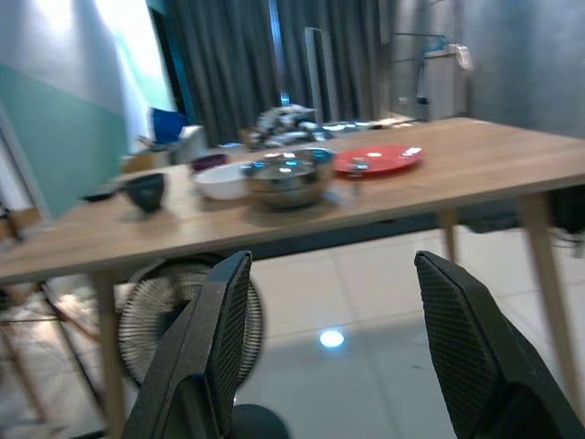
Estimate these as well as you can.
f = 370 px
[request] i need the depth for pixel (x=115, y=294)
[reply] 69.9 centimetres
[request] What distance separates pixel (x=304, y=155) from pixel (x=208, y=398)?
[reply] 67.3 centimetres
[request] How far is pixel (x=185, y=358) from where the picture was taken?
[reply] 6.8 centimetres
